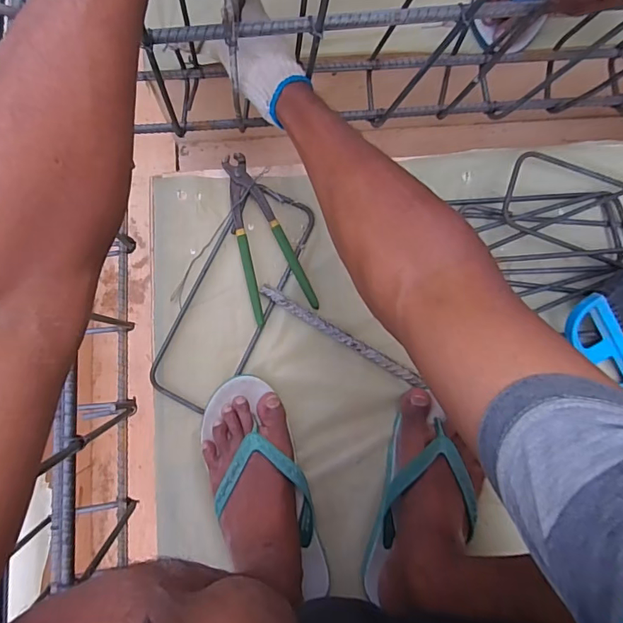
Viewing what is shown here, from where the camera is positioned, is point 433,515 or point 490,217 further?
point 490,217

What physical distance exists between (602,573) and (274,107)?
0.420 m

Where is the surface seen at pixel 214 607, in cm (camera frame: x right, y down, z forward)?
(-4.5, 12.8, 21.0)

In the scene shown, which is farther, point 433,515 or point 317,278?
point 317,278

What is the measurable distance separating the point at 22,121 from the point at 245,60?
1.067ft

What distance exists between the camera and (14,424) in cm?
15.6

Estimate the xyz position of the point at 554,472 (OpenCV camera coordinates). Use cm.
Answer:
(10.1, 6.7, 22.1)

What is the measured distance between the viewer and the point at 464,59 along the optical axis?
0.570 meters

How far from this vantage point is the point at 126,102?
0.212 metres

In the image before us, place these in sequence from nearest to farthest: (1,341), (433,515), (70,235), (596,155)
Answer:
(1,341) < (70,235) < (433,515) < (596,155)

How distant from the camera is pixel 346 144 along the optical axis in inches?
15.00

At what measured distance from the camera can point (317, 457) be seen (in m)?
0.590

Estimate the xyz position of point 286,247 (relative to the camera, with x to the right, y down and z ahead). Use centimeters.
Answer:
(-3.7, -8.6, 58.1)

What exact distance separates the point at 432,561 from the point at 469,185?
43.6 centimetres

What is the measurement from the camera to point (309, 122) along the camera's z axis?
1.352 ft

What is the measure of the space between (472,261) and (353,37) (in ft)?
1.292

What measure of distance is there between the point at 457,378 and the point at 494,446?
0.127 feet

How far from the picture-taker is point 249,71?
44.0 cm

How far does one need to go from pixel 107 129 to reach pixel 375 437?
493mm

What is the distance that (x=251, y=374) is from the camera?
584mm

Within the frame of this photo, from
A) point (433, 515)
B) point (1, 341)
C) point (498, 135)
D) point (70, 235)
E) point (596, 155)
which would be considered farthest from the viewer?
point (498, 135)

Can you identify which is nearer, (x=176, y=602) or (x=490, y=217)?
(x=176, y=602)

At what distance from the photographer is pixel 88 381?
2.471ft
